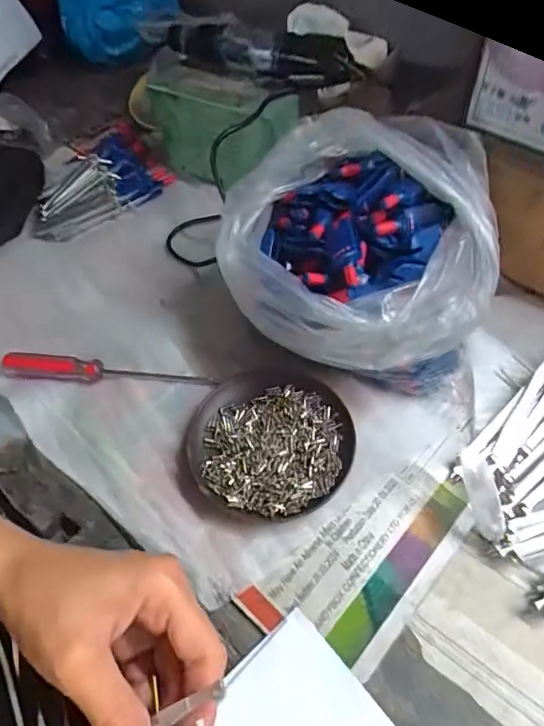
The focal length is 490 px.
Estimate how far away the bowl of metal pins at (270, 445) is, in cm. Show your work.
Edges: (185, 445), (356, 445)
True size ≈ 12.5 cm
Apparent size = 356 - 185 = 171 px
Distance = focal length × true size / apparent size = 490 × 12.5 / 171 = 35.8 cm
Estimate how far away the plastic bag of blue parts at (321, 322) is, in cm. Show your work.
Edges: (215, 248), (499, 248)
True size ≈ 22.0 cm
Apparent size = 499 - 215 = 284 px
Distance = focal length × true size / apparent size = 490 × 22.0 / 284 = 38.0 cm
